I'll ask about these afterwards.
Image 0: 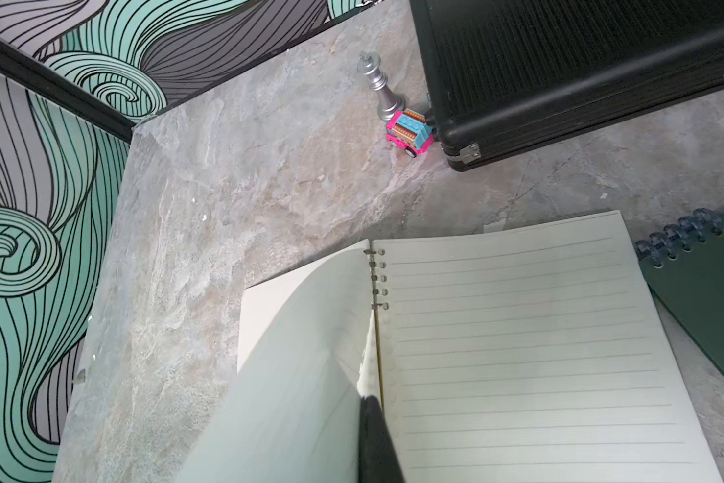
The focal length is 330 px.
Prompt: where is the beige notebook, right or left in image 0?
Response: right

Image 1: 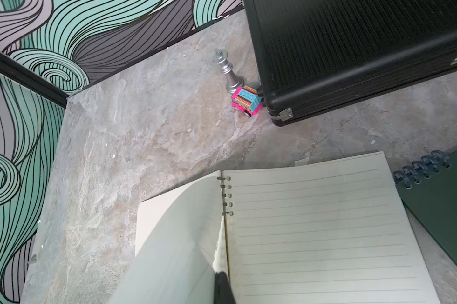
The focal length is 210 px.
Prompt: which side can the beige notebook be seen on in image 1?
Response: right

